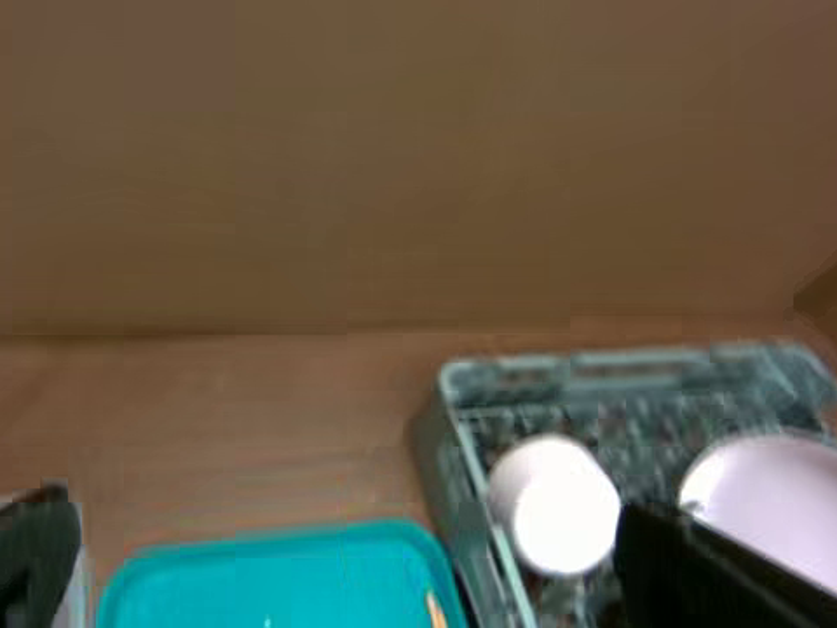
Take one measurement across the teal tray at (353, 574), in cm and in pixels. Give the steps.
Real size ≈ 29.0 cm
Edges: (117, 573), (450, 573)
Size in pixels = 450 - 117 = 333 px
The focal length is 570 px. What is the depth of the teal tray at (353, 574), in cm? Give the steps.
Distance = focal length × real size / size in pixels = 570 × 29.0 / 333 = 49.6 cm
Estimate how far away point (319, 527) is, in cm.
52.2
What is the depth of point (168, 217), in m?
0.521
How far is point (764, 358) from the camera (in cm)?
68.3
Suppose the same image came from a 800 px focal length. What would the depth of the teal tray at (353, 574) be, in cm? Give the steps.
Distance = focal length × real size / size in pixels = 800 × 29.0 / 333 = 69.7 cm
